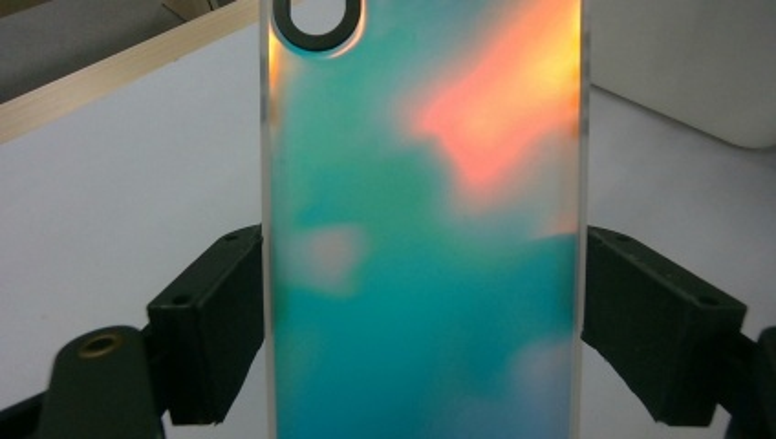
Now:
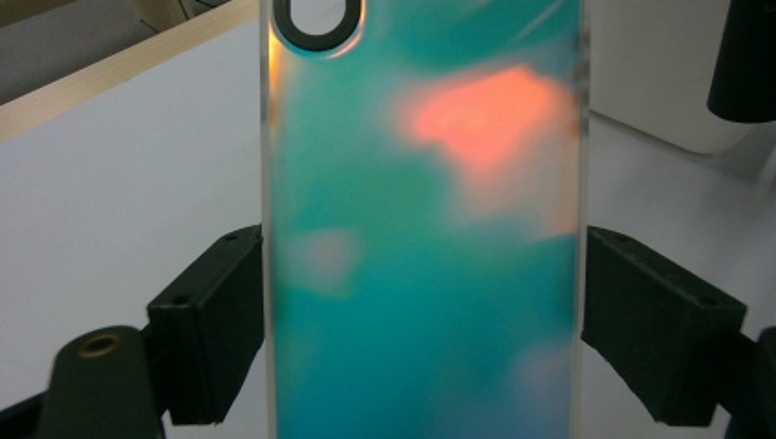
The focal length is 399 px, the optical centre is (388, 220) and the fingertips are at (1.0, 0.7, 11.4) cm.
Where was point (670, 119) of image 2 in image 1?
[715, 112]
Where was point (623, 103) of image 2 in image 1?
[662, 93]
